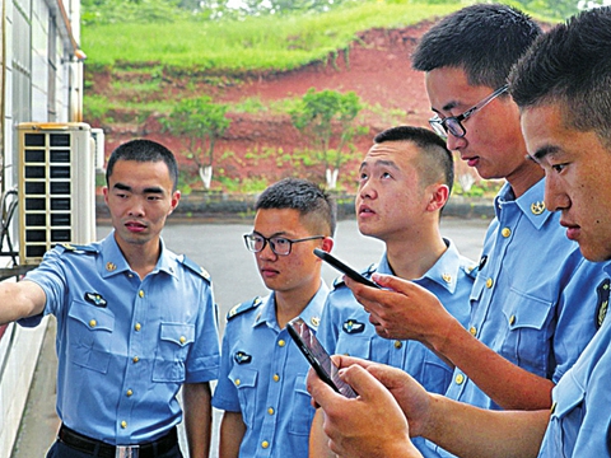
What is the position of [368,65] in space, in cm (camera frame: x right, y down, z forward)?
(192, -501, 3106)

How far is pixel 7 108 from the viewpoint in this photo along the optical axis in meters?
4.76

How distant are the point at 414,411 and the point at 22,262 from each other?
9.82 ft

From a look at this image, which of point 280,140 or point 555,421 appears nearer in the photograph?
point 555,421

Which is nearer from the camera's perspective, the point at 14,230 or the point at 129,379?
the point at 129,379

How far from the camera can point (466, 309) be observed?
2.53m

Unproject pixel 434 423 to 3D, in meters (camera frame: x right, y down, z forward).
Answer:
(0.22, 0.34, 1.73)

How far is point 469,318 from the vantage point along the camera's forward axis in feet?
7.87

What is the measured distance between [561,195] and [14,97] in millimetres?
4407

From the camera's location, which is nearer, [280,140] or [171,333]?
[171,333]

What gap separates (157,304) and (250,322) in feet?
0.92

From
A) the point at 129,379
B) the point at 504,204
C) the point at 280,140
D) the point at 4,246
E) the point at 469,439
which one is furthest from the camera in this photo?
the point at 280,140

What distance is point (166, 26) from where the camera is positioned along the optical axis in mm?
31388

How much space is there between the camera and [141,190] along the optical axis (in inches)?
112

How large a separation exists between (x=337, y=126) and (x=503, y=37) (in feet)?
86.8

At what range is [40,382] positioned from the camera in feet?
23.9

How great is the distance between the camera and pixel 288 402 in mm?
2718

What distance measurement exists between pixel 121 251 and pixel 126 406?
1.53 ft

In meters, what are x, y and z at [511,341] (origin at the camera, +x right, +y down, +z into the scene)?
(0.41, 0.22, 1.99)

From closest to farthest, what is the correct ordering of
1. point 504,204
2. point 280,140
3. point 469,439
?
point 469,439 < point 504,204 < point 280,140

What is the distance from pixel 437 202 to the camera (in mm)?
2578

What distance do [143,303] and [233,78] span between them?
27578mm

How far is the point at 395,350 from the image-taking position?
8.39ft
